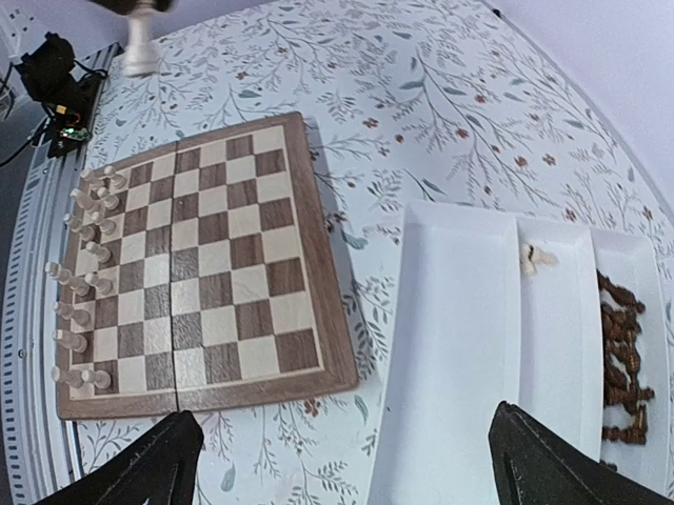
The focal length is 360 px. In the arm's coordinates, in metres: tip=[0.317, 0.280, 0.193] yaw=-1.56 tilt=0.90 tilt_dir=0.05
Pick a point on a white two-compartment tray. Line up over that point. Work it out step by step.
White two-compartment tray: pixel (488, 334)
Where the gripper would land: (354, 421)
Offset right in the image ≈ 0.114 m
Offset up in the image ≈ 0.064 m
Image right, in the arm's axes = (cos(yaw), sin(yaw)) = (cos(-1.56), sin(-1.56)) = (0.011, -1.000)
Image up, in the arm's axes = (-sin(yaw), cos(yaw)) = (1.000, 0.011)
Move = offset right * image right + offset up * image up = 0.114 * (0.011, -1.000) + 0.064 * (1.000, 0.011) = (0.065, -0.113) m
Goal = tip + move = (0.317, 0.280) + (0.065, -0.113) = (0.382, 0.167) m
Length of the move = sqrt(0.065^2 + (-0.113)^2) = 0.130 m
Lined up to begin with (within 0.02 m)? 0.130 >= 0.02, so no
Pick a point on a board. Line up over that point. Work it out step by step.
Board: pixel (221, 316)
Where the gripper would land: (354, 421)
Offset right in the image ≈ -0.104 m
Offset up in the image ≈ 0.082 m
Image right, in the arm's axes = (cos(yaw), sin(yaw)) = (cos(-1.56), sin(-1.56)) = (0.011, -1.000)
Image up, in the arm's axes = (-sin(yaw), cos(yaw)) = (1.000, 0.011)
Move = offset right * image right + offset up * image up = -0.104 * (0.011, -1.000) + 0.082 * (1.000, 0.011) = (0.081, 0.105) m
Goal = tip + move = (0.317, 0.280) + (0.081, 0.105) = (0.398, 0.385) m
Length of the move = sqrt(0.081^2 + 0.105^2) = 0.133 m
Lined up to begin with (within 0.02 m)? 0.133 >= 0.02, so no
